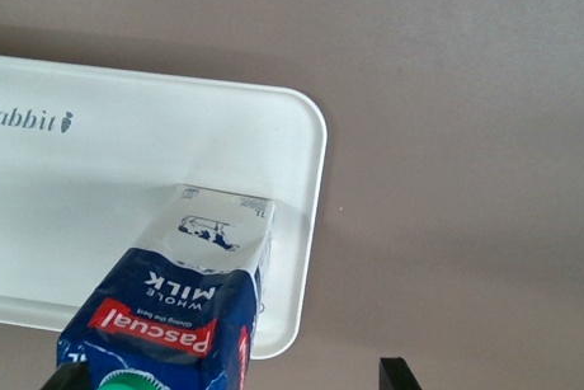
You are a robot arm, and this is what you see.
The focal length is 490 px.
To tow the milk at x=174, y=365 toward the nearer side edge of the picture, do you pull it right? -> no
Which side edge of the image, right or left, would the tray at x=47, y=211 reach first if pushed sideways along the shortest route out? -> left
